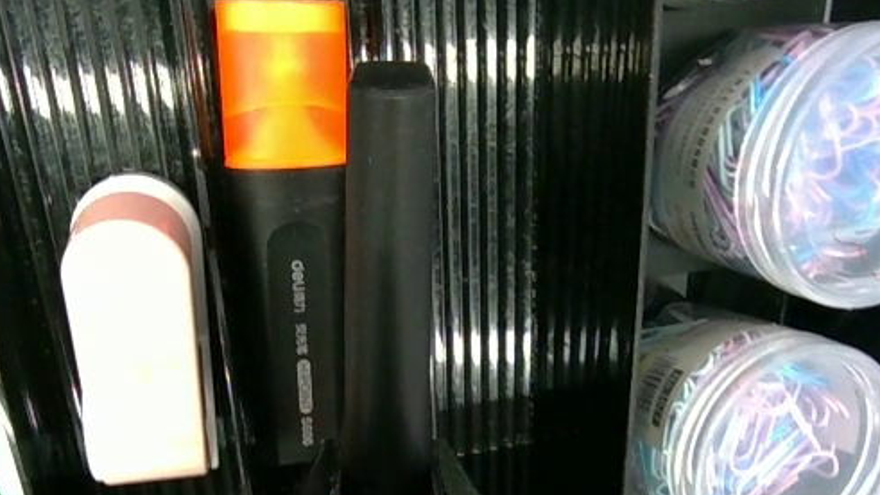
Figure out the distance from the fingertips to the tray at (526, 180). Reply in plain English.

Measured from the fingertips, the tray at (526, 180) is 7.6 centimeters away.

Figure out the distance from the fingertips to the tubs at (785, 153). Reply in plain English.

Measured from the fingertips, the tubs at (785, 153) is 10.3 centimeters away.

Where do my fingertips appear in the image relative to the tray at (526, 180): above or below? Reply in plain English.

In the image, the fingertips are below the tray at (526, 180).

